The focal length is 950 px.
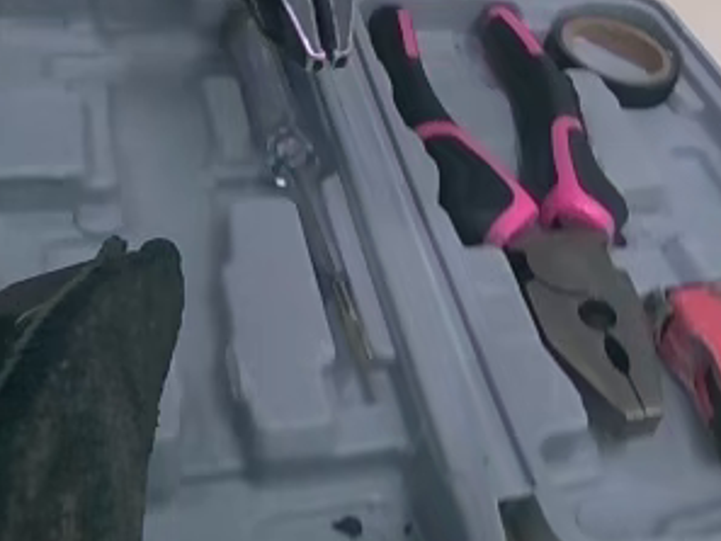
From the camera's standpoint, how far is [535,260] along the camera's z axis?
0.228m

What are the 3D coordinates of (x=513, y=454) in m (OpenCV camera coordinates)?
(0.030, 0.036, 0.193)

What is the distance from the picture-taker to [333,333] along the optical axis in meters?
0.209

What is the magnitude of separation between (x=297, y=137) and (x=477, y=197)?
49 mm

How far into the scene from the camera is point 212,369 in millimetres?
199

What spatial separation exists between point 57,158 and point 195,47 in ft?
0.227

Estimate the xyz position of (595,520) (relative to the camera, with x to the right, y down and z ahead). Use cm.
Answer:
(4.7, 5.0, 19.5)

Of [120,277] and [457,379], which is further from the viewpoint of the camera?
[457,379]

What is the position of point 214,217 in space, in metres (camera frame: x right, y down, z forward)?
(-0.034, -0.013, 0.229)

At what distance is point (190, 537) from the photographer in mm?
179

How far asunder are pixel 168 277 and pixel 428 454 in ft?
0.333

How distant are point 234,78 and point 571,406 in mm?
129

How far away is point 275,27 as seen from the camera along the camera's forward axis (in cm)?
20.8

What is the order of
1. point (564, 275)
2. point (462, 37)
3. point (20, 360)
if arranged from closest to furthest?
point (20, 360) → point (564, 275) → point (462, 37)

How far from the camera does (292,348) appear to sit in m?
0.200

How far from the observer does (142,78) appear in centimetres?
26.0

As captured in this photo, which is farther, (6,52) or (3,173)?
(6,52)

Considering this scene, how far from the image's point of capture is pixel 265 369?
0.643 ft

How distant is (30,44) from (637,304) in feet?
0.567

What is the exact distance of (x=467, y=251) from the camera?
228 millimetres

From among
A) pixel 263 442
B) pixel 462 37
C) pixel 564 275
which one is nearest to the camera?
pixel 263 442

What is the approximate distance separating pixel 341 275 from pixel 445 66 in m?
0.100

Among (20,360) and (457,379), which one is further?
(457,379)
